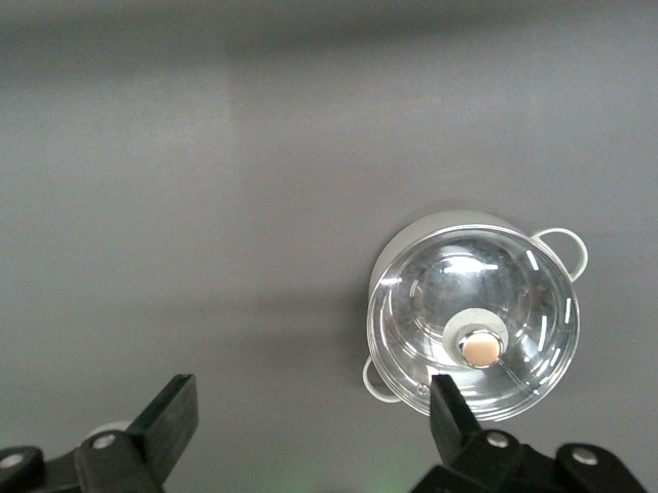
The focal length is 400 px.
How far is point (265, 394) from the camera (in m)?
0.667
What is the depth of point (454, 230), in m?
0.452
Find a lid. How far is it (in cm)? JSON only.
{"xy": [499, 339], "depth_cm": 40.6}
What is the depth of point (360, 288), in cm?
61.1
